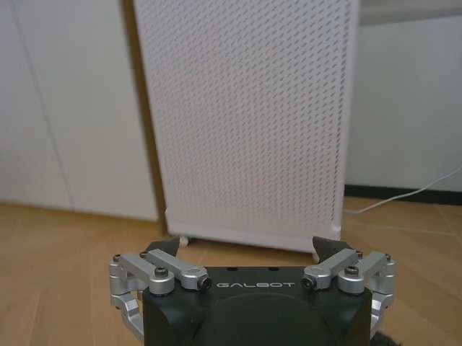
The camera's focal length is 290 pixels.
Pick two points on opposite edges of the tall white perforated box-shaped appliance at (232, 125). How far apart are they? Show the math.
Actual size ≈ 53.5 cm
Edge pixels: (154, 125), (348, 125)
Size in pixels = 348 - 154 = 194 px
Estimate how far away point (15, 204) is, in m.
1.373
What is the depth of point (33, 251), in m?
1.020
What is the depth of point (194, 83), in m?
0.752
